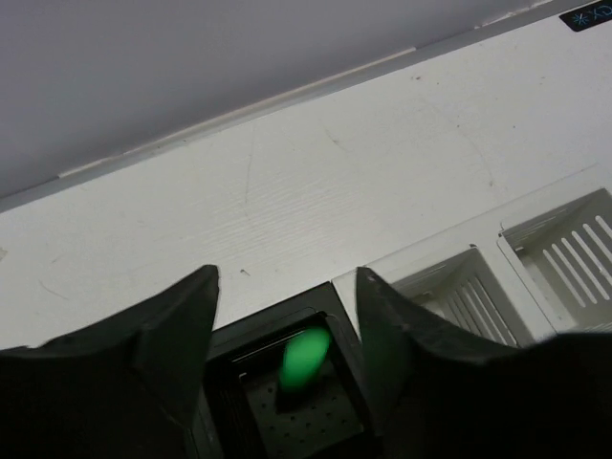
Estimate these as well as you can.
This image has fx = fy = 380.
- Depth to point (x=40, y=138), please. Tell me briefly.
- Maybe 385 mm.
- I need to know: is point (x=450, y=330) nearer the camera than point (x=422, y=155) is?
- Yes.
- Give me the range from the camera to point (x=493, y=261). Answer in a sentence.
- It's about 214 mm away.
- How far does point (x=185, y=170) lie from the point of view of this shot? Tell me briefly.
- Somewhere near 412 mm.
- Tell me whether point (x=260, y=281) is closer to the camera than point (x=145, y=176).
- Yes.
